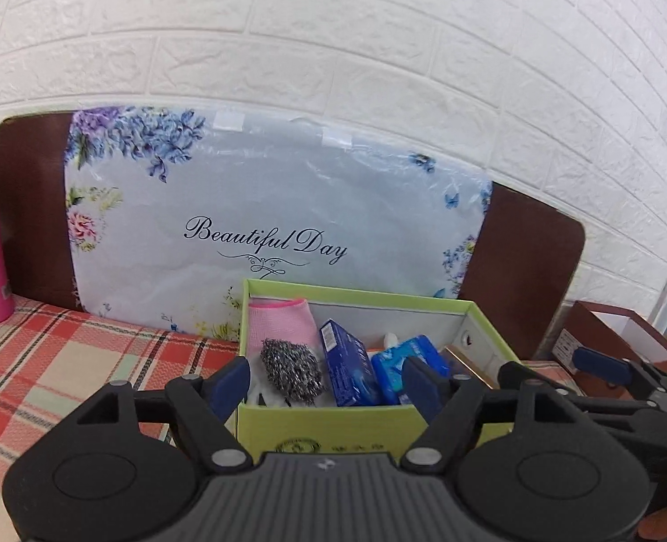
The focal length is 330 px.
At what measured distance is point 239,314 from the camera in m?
0.374

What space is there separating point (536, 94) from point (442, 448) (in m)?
0.436

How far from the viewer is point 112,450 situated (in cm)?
5.2

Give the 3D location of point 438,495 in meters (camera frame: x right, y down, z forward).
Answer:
(0.020, 0.041, 0.048)

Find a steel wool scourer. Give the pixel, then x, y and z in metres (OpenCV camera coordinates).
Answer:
(291, 374), at (-0.034, 0.085, 0.262)

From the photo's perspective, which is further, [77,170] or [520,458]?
[77,170]

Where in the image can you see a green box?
[313,429]

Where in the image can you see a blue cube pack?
[404,365]

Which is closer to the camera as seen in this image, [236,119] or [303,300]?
[236,119]

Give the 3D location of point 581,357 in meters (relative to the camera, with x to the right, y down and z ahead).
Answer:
(0.187, 0.063, 0.191)

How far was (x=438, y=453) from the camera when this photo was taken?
0.198 ft

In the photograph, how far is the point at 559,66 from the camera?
0.300 meters

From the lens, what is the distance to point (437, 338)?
40.7cm

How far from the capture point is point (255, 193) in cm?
31.5

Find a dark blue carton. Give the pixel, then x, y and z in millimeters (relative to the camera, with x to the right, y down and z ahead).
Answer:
(350, 374), at (15, 87, 272)

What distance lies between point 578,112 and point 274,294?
47.8 centimetres

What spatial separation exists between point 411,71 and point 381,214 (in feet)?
0.538

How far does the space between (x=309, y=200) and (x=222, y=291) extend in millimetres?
142

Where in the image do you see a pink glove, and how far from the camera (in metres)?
(281,327), 0.319 metres

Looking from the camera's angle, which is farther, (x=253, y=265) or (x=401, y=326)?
(x=401, y=326)

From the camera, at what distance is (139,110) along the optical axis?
267mm

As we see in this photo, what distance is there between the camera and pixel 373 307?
1.201 feet
